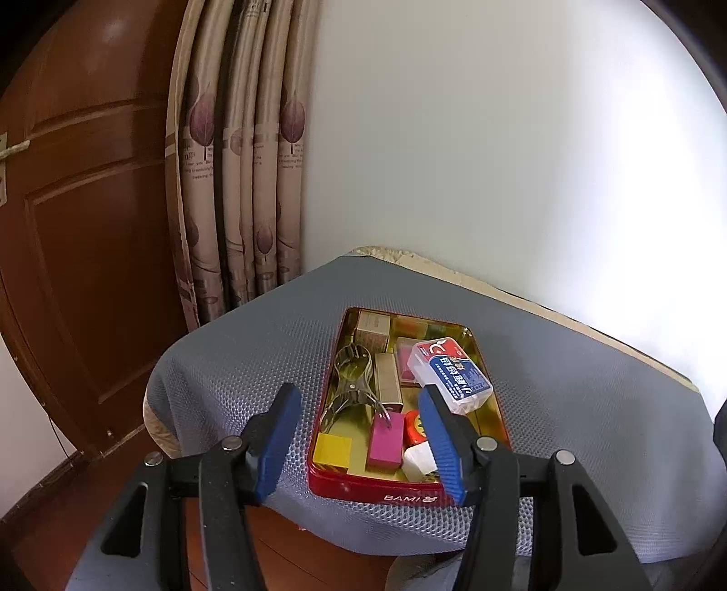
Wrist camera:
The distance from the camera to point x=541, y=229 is fifty-three centimetres.
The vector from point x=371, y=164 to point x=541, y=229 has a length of forty-six centimetres.
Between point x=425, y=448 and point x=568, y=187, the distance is sixty-two centimetres.
